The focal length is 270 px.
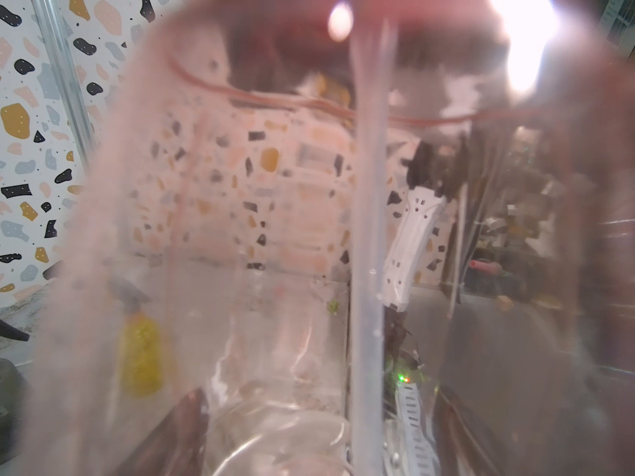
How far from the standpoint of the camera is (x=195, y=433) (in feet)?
0.252

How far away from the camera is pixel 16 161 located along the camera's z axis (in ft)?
1.950

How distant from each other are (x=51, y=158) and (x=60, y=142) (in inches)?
1.66

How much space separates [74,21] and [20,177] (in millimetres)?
343

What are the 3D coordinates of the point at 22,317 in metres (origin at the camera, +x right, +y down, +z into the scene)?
(-0.603, 0.152, 0.549)

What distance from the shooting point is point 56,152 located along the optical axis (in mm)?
668

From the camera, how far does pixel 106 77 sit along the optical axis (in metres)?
0.661

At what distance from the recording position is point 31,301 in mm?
592

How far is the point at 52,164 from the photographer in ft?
2.169

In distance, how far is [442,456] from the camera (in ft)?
0.246

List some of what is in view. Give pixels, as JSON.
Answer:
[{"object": "dip tube", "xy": [367, 248]}]

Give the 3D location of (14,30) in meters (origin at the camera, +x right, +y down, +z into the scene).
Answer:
(-0.615, -0.395, 0.570)

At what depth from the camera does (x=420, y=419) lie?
89 mm

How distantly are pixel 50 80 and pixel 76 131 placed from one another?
105 millimetres
